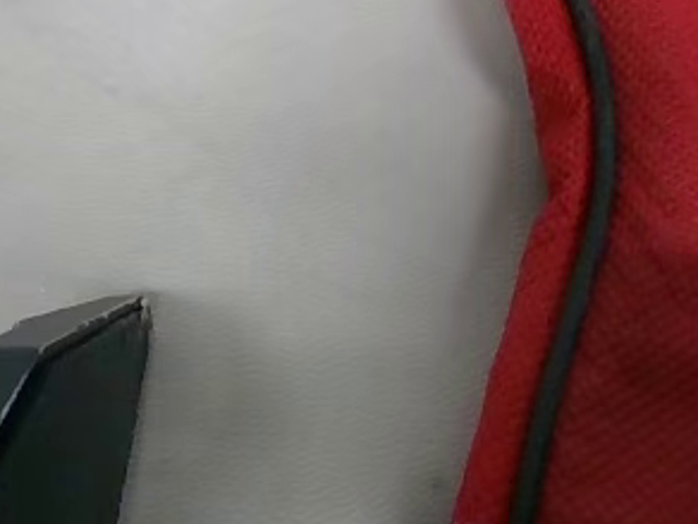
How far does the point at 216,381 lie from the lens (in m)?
0.10

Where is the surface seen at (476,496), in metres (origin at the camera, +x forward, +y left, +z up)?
(0.087, -0.012, -0.021)

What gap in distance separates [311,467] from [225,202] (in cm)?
3.2

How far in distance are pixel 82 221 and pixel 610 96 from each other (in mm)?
62

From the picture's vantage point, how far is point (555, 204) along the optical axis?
101 mm

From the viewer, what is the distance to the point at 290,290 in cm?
10.8

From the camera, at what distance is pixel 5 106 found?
0.369 ft

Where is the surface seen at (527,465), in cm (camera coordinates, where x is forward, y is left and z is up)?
(8.8, -1.6, -1.9)

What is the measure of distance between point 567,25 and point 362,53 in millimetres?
27

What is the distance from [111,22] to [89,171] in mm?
21

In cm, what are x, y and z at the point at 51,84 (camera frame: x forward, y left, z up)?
(11.4, 3.6, 2.2)

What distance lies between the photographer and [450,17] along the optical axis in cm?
12.6

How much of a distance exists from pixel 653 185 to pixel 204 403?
0.05m

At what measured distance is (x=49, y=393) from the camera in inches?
2.93

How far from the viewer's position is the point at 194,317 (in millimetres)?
105

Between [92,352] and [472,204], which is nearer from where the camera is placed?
[92,352]

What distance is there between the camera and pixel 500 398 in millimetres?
91

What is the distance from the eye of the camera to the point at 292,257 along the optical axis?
11.0 cm

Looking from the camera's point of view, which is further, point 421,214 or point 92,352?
point 421,214
